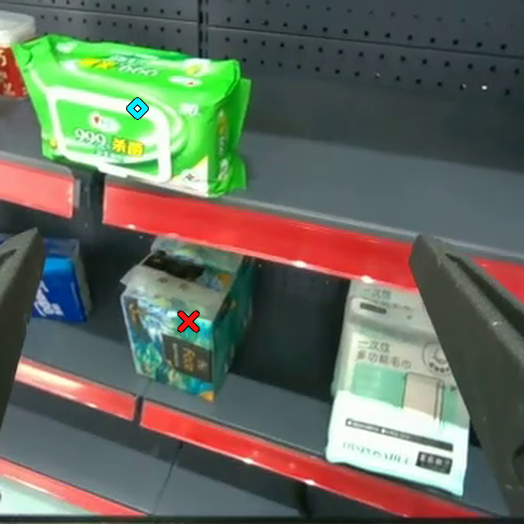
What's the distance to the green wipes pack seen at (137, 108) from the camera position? 14.9 in
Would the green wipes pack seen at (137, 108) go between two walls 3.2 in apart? no
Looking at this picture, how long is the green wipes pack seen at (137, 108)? 7.4 in
